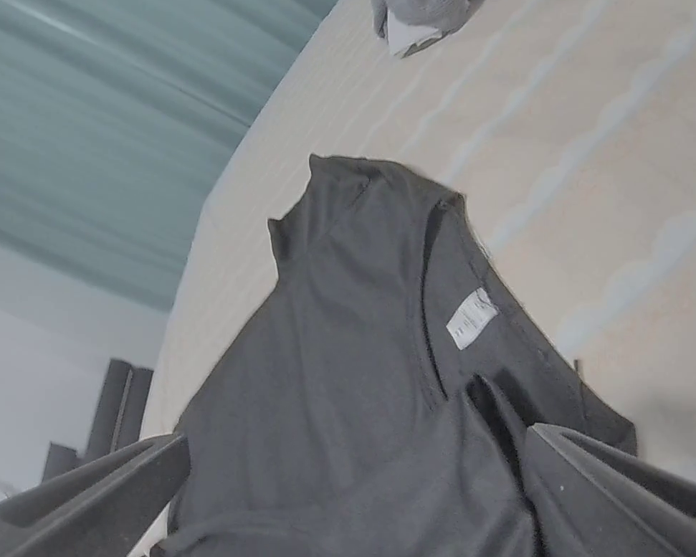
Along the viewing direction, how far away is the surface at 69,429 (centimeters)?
That's 183.7 cm.
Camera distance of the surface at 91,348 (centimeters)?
I'd say 211.9 cm.
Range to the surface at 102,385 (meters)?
About 2.082 m from the camera.
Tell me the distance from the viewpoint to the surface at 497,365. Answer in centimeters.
17.5 cm from the camera.
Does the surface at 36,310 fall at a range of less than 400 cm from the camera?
Yes
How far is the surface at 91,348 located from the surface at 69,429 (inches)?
Roughly 21.1 in in a straight line.
